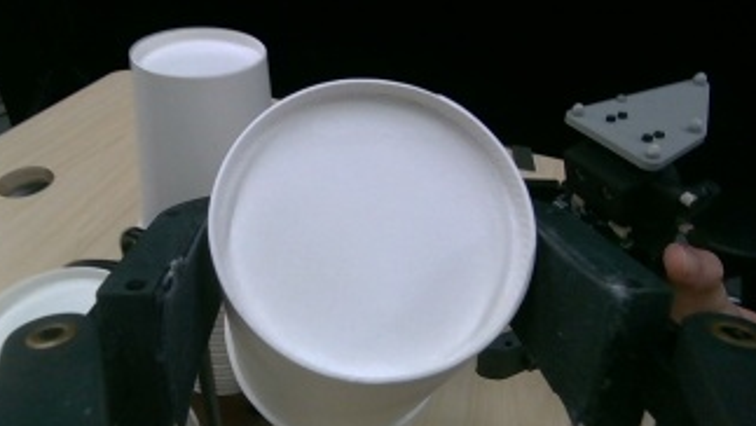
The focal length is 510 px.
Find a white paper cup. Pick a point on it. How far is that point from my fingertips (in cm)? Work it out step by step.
Where the fingertips would meet: at (355, 235), depth: about 11.4 cm
White paper cup: at (370, 221), depth: about 8.9 cm
Forward = object depth - fingertip depth = 8.9 - 11.4 = -2.5 cm
Right of the fingertips: about 0.1 cm
Down from the fingertips: about -0.4 cm
Straight-line distance = sqrt(forward^2 + right^2 + down^2) = sqrt((-2.5)^2 + 0.1^2 + (-0.4)^2) = 2.5 cm
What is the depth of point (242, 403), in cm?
28.3
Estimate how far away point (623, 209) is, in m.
0.246
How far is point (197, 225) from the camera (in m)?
0.089
